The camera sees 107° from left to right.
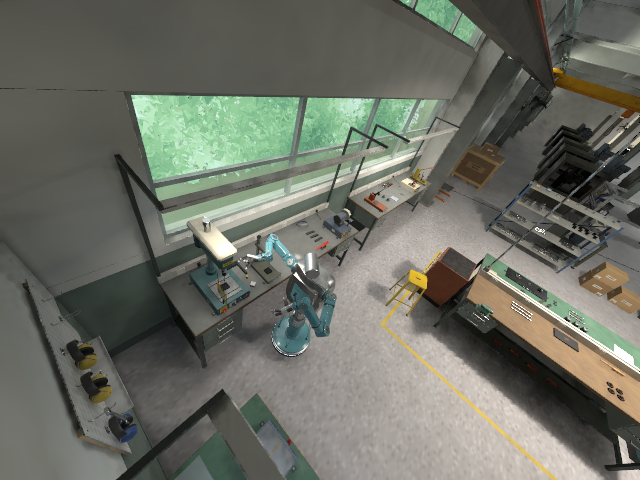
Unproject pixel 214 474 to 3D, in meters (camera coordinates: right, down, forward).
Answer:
(-0.651, 1.447, 1.457)

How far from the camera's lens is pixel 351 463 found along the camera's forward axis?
7.565ft

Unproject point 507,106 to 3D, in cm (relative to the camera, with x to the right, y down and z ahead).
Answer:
(749.5, -533.6, 943.4)

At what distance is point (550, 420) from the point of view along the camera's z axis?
10.187ft

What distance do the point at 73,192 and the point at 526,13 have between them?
5.459m

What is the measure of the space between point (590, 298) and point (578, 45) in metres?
14.299

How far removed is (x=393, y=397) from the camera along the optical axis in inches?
111.49

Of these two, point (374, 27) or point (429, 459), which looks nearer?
point (374, 27)

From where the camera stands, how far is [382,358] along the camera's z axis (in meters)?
3.146

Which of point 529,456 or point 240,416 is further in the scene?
point 529,456

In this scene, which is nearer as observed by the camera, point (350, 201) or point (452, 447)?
point (452, 447)

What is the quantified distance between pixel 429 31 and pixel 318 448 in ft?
16.423

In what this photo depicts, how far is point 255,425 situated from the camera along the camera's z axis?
5.484 feet

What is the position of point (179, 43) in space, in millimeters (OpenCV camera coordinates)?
(-795, -1113, 1336)

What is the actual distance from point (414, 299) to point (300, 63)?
3.693 metres

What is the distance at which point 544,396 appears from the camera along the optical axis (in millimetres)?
3332

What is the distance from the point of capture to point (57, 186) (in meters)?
1.327

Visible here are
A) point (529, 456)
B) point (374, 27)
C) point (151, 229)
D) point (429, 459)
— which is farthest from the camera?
point (529, 456)

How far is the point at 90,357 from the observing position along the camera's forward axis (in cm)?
122.7

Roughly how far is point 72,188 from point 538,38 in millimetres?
7637

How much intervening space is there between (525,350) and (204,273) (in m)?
4.697

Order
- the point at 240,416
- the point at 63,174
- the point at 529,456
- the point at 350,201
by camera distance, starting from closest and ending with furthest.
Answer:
the point at 240,416 → the point at 63,174 → the point at 529,456 → the point at 350,201

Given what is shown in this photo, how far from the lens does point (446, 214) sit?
659.5cm
